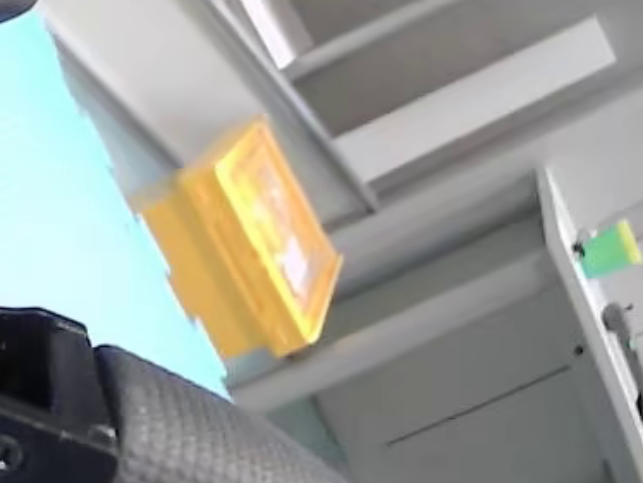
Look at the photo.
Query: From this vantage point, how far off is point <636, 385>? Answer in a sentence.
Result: From the viewpoint of this photo, point <636, 385> is 5.8 ft away.
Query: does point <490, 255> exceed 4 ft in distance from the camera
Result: yes
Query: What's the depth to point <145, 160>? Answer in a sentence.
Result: Point <145, 160> has a depth from the camera of 7.4 ft.
